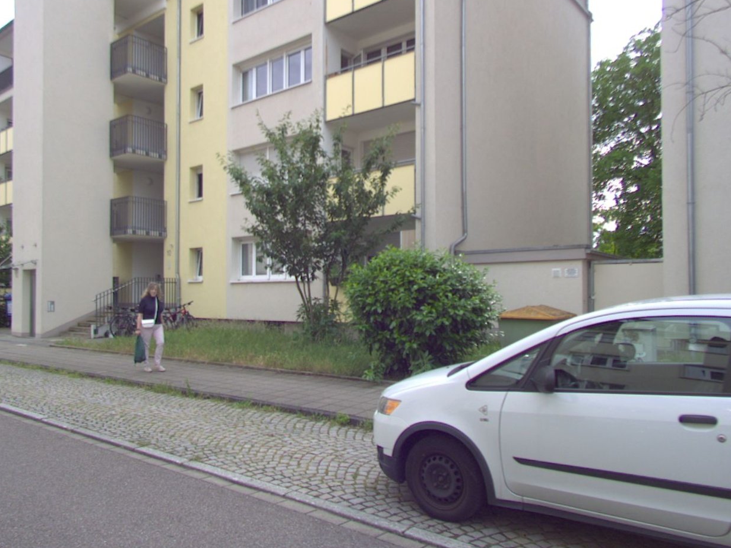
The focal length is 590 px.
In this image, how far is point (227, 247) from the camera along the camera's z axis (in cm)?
1886

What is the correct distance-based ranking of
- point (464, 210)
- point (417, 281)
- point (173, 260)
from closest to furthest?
point (417, 281) → point (464, 210) → point (173, 260)

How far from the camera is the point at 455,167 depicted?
605 inches

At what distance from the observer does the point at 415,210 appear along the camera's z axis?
12.8 meters

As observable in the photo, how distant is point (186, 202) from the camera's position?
20.2 meters

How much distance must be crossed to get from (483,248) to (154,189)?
1370 centimetres

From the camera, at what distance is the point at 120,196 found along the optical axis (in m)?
22.8

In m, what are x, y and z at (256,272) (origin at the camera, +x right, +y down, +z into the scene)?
(-3.49, -0.06, 18.57)

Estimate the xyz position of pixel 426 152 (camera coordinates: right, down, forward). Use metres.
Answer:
(1.43, -2.86, 14.61)

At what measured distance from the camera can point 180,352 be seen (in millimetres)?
12437

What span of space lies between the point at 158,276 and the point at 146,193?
325 cm

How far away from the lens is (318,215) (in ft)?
38.8

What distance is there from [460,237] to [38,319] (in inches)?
536

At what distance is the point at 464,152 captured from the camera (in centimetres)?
1553

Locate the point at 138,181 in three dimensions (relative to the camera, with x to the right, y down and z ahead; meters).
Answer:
(-8.93, -3.54, 22.59)

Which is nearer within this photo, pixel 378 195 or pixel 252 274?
pixel 378 195

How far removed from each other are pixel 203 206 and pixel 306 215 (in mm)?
8526

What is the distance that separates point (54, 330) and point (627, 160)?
97.9ft

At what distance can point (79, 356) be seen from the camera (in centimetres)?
1347

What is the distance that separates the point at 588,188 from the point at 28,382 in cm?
2095

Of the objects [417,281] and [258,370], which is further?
[258,370]

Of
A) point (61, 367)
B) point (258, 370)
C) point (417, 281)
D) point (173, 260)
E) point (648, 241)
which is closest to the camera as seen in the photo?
point (417, 281)
